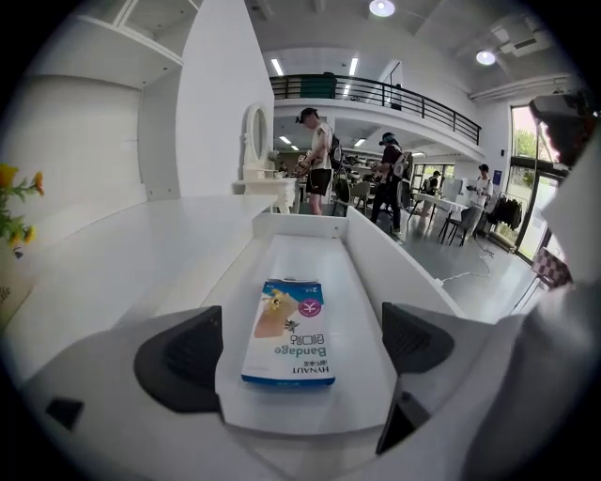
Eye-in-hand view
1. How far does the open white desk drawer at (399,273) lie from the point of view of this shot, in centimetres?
~15.4 cm
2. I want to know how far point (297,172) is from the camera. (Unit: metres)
~1.624 m
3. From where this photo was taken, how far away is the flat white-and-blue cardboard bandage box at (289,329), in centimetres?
~14.3 cm
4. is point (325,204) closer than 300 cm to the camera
no
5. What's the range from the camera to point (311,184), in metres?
~1.566 m
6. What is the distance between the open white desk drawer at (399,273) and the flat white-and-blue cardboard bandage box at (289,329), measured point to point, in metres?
~0.148 m
